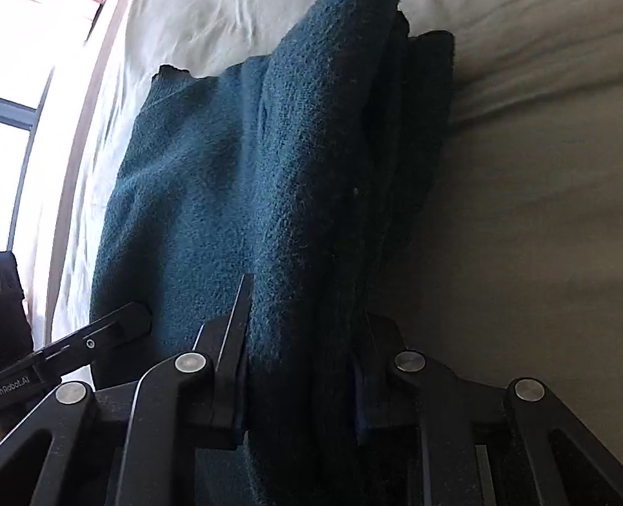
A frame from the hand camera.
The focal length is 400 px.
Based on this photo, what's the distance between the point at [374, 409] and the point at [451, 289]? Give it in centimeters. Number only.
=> 6.5
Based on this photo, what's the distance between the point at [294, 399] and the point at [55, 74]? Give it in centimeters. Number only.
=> 299.9
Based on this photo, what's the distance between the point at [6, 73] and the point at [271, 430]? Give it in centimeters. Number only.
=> 308.4
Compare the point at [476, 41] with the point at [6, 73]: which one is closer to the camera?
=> point at [476, 41]
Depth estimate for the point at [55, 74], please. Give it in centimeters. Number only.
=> 216.4
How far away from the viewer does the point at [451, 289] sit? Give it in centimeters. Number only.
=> 12.8
